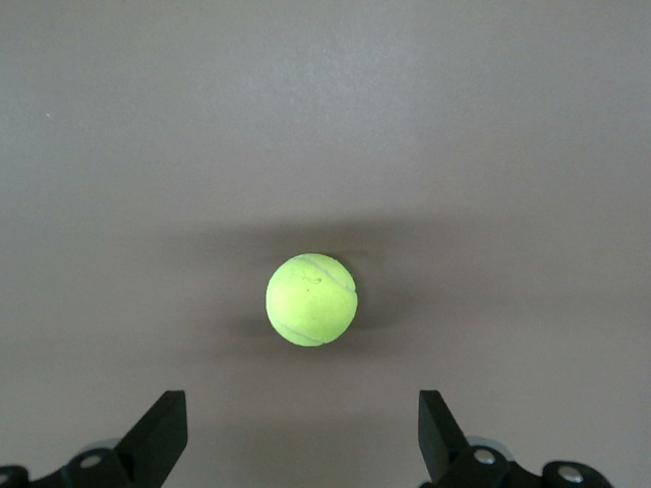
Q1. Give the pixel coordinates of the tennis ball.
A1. <311, 301>

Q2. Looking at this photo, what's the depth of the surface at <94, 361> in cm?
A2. Roughly 33.3 centimetres.

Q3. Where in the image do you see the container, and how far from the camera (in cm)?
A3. Can't see any container.

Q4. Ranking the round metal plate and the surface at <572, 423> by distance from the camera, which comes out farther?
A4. Can't see any round metal plate.

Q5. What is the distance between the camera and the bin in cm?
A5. Can't see any bin.

